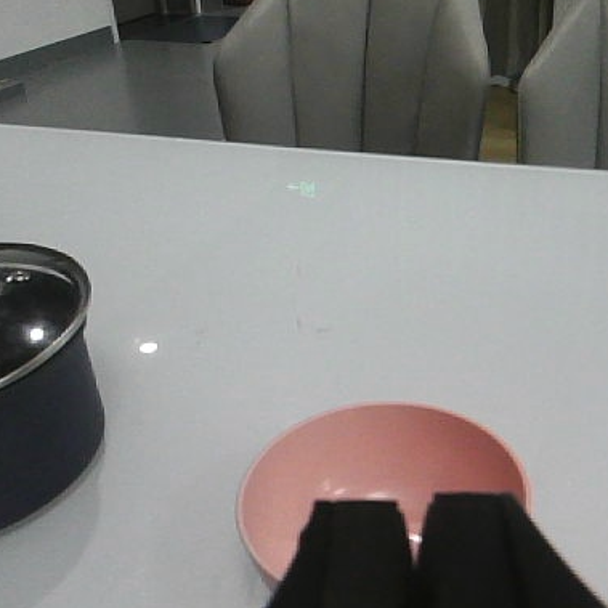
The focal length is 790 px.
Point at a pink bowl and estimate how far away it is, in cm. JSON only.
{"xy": [377, 451], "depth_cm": 42.2}
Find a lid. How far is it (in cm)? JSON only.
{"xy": [10, 307], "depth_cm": 44.7}
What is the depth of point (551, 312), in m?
0.62
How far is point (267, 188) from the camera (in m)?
0.86
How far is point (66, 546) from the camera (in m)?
0.42
